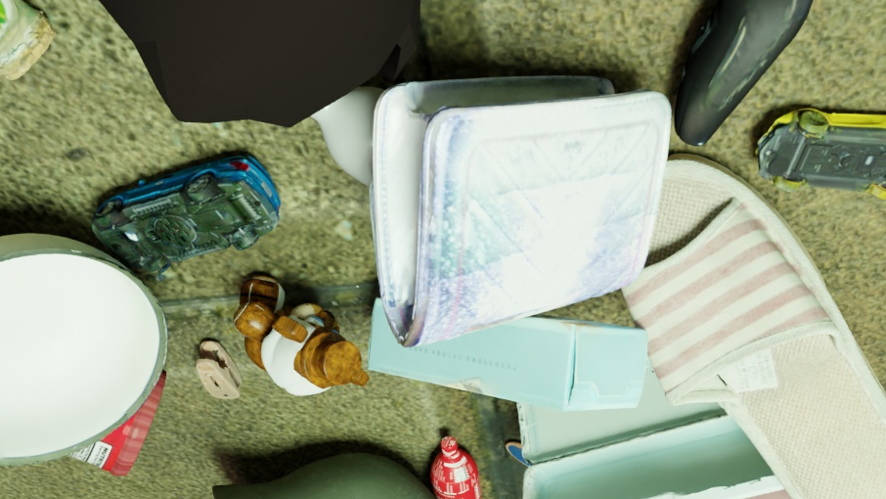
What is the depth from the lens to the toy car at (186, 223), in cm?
55.1
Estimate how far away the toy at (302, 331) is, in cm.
59.5
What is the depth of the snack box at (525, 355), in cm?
56.6
